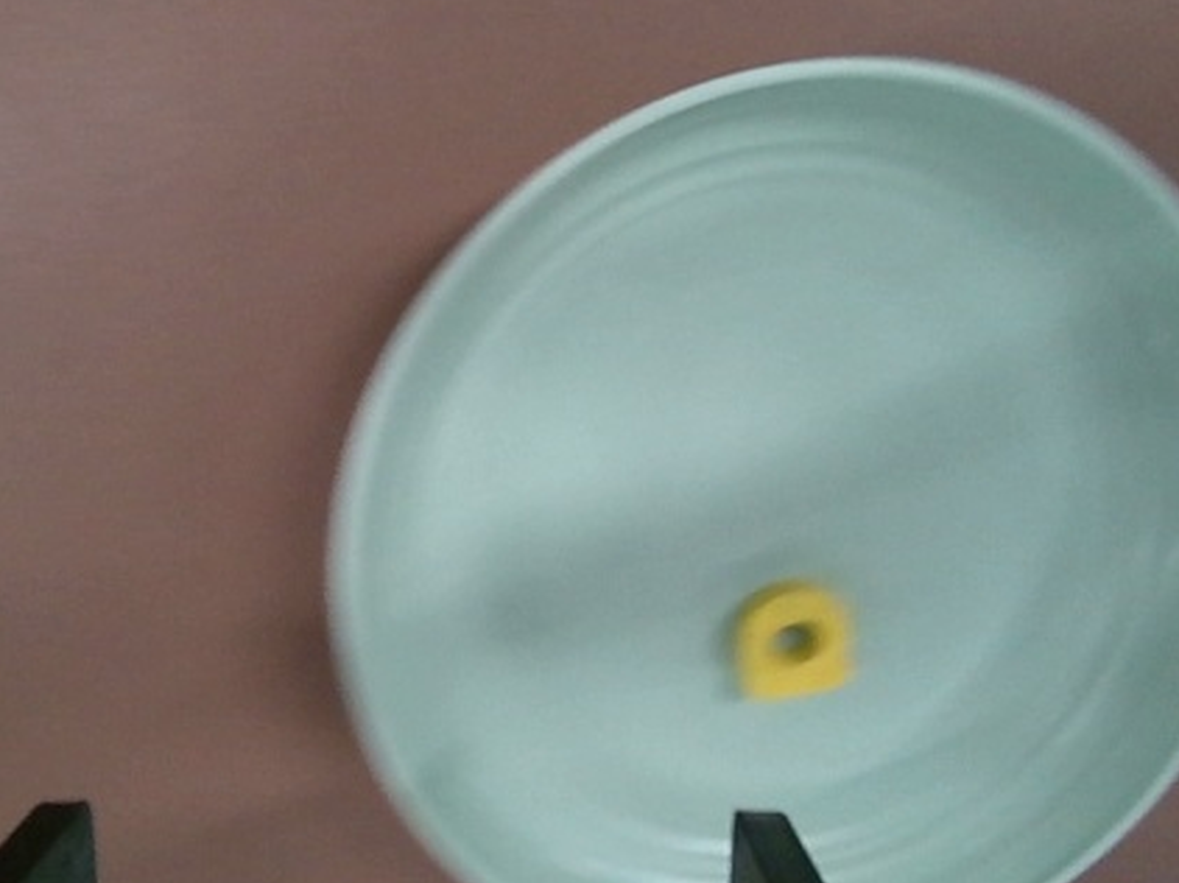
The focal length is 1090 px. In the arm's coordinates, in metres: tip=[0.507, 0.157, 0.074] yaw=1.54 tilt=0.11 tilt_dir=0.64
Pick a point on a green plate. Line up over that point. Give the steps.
Green plate: at (853, 322)
Going straight down, the gripper lands at: (417, 665)
Gap right in the image ~ 0.096 m
Gap up in the image ~ 0.068 m
Image right, in the arm's axes = (cos(yaw), sin(yaw)) = (cos(1.54), sin(1.54)) = (0.031, 1.000)
Image up, in the arm's axes = (-sin(yaw), cos(yaw)) = (-1.000, 0.031)
Move = gap right * image right + gap up * image up = 0.096 * (0.031, 1.000) + 0.068 * (-1.000, 0.031) = (-0.065, 0.098) m
New position = tip + move = (0.507, 0.157) + (-0.065, 0.098) = (0.442, 0.255) m
Length of the move = sqrt((-0.065)**2 + 0.098**2) = 0.118 m
Lined up already (within 0.02 m)? 0.118 >= 0.02, so no
